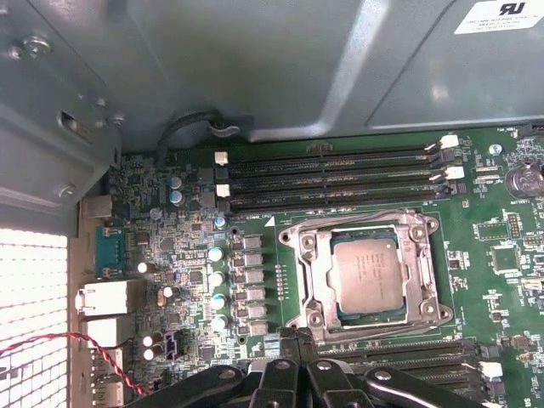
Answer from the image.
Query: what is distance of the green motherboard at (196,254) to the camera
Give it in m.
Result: 0.212 m
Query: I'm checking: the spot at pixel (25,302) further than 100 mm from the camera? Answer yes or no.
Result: yes
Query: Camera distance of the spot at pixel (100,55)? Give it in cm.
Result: 12.7 cm
